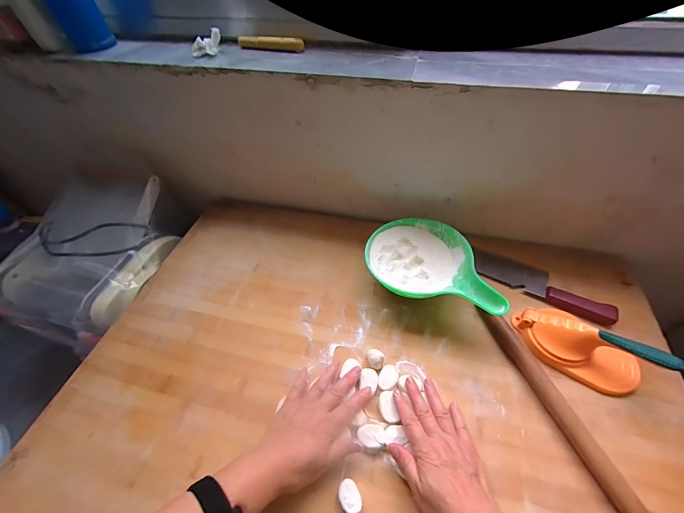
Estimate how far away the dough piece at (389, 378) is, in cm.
42.0
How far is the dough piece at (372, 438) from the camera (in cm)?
37.5
